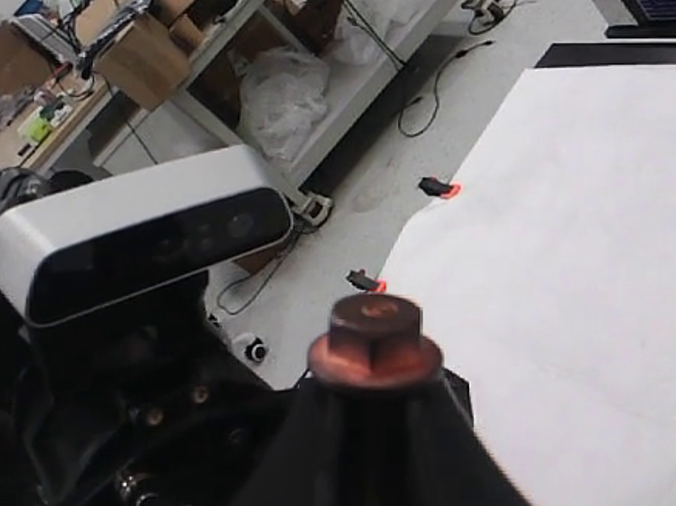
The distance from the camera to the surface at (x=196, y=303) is 0.21 m.
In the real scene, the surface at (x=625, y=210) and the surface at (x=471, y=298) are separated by 0.14 m, point to point.
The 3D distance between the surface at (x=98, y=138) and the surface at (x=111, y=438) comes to 2.27 m.
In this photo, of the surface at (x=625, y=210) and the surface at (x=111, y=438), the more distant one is the surface at (x=625, y=210).
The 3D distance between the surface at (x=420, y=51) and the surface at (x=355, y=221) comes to 0.61 m.
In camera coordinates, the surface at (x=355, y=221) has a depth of 1.91 m.
